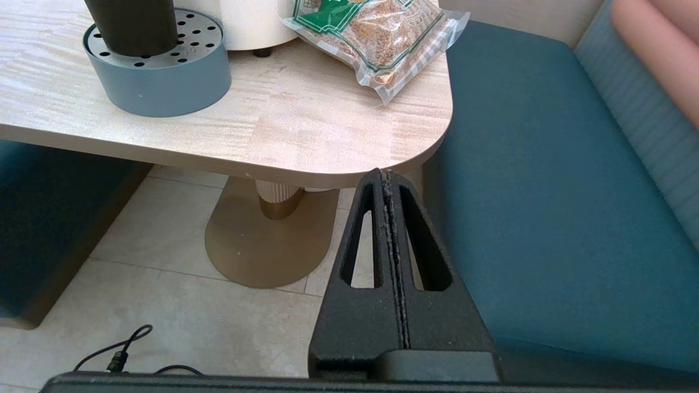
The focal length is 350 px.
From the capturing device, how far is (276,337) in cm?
90.1

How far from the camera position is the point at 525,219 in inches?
27.65

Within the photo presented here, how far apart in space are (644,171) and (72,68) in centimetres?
115.6

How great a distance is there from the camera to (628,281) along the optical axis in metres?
0.631

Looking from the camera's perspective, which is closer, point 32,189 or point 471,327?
point 471,327

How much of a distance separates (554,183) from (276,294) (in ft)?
2.466

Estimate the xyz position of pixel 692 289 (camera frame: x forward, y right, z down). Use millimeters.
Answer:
(635, 632, 174)

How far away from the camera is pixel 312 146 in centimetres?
32.4

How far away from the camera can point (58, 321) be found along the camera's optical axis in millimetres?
882

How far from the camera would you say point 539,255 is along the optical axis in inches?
25.46

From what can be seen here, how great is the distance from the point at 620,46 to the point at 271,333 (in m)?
1.370

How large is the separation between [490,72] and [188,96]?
97.9 cm

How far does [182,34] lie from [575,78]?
46.35 inches

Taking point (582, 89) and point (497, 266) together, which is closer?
point (497, 266)

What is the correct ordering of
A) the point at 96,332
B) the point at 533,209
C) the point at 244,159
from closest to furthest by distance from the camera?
the point at 244,159 < the point at 533,209 < the point at 96,332

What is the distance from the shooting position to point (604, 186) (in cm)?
78.6

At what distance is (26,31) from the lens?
0.397 meters

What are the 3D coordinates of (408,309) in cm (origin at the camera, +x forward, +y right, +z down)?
(7.6, 1.3, 2.5)

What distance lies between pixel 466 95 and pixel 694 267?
2.036 ft

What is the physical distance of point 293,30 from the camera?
1.227 feet

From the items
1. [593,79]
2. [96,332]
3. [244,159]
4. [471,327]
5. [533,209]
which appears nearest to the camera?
[471,327]

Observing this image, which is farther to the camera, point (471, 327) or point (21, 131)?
point (21, 131)

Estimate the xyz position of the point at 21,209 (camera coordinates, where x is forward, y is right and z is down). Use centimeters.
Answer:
(72.0, -68.1, 3.0)
